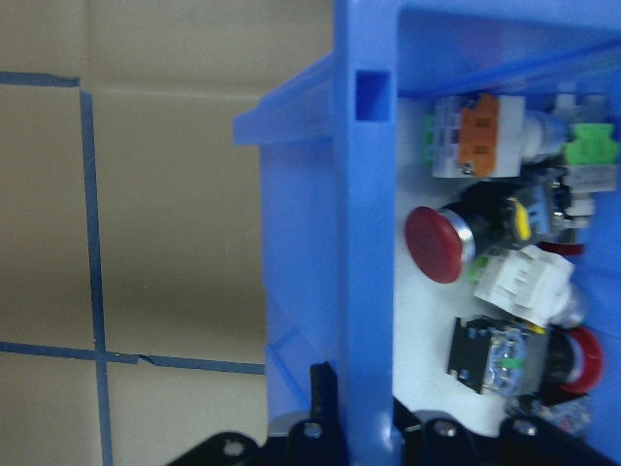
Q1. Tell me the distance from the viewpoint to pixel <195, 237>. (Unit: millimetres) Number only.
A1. 363

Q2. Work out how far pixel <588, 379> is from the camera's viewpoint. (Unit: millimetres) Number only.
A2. 268

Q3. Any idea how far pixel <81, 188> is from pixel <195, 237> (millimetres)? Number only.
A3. 99

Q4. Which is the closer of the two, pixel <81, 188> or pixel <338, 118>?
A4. pixel <338, 118>

